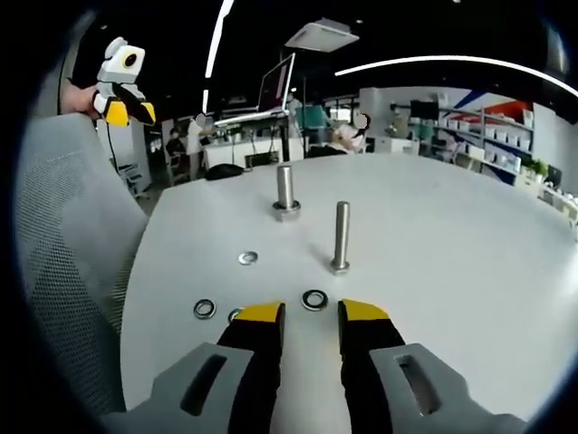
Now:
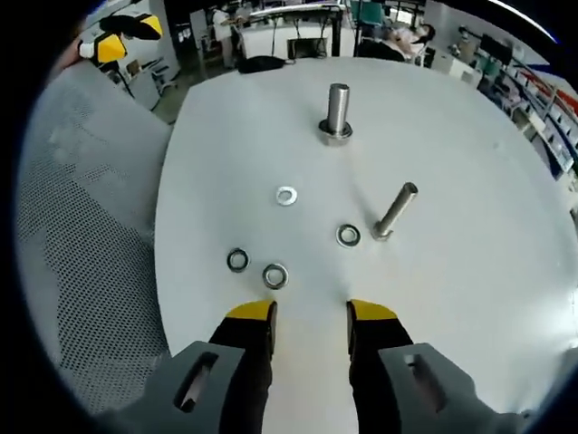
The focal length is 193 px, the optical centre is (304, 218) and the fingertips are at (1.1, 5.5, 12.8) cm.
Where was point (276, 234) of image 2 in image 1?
[241, 285]
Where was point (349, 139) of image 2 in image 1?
[299, 211]
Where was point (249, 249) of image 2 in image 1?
[215, 299]
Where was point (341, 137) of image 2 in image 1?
[291, 210]
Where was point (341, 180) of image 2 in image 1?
[295, 241]
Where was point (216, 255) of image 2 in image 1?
[182, 306]
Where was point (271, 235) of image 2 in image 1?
[236, 286]
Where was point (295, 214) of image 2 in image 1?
[258, 269]
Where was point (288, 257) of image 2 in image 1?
[253, 301]
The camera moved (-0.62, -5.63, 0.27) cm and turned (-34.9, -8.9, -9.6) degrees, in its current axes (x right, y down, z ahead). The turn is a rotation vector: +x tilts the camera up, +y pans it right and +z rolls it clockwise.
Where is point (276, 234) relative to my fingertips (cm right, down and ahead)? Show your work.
In image 1: (241, 285)
Lens distortion: small
Without the rotation = (241, 285) rotated by (34.9, 8.9, 9.6) degrees = (274, 155)
Parallax in y = 155 - 234 = -79 px
Pixels from centre = 155 - 218 = -63 px
Depth = (focal length × move down - pixels from centre × move ahead) / parallax = (193 × (-5.63) - (-63) × 0.27) / (-79) = (-1086.59 - (-17.01)) / (-79) = -1069.58 / (-79) = 13.5 cm
Right of the camera = (x - centre x) × depth / focal length = (276 - 304) × 13.5 / 193 = -2.0 cm
Down from the camera = (y - centre y) × depth / focal length = (234 - 218) × 13.5 / 193 = 1.1 cm
Offset = (right, down, depth) - fingertips = (-2.0, 1.1, 13.5) - (1.1, 5.5, 12.8) = (-3.1, -4.4, 0.7) cm
Between the fingers? no
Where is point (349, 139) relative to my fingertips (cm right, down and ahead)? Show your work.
In image 1: (299, 211)
Lens distortion: too large to triangulate
Depth ≈ 19.7 cm
Right of the camera ≈ 5.0 cm
Down from the camera ≈ -8.8 cm
Offset = (right, down, depth) - fingertips = (5.0, -8.8, 19.7) - (1.1, 5.5, 12.8) = (3.9, -14.3, 6.9) cm
Between the fingers? no
